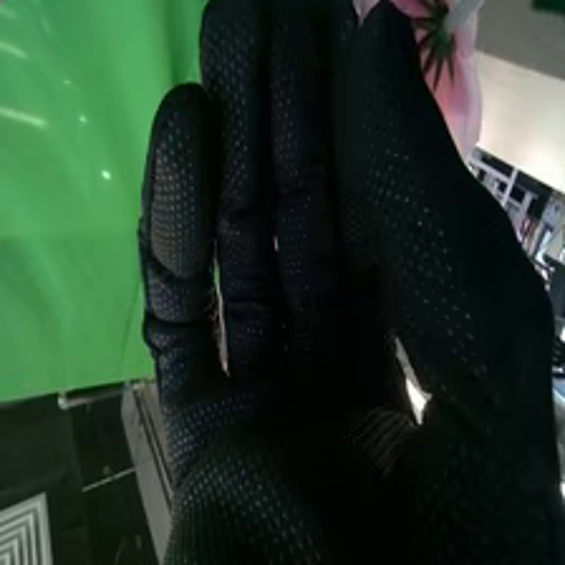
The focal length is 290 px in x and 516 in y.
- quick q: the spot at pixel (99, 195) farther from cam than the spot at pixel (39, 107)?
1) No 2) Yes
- 2)
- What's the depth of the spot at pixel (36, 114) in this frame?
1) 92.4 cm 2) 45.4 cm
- 1)
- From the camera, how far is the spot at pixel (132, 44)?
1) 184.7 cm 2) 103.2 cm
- 2)
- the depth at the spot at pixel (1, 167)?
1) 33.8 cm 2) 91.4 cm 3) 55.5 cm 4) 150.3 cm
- 2)
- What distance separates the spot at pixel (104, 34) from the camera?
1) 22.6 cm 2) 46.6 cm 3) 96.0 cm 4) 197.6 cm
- 3)
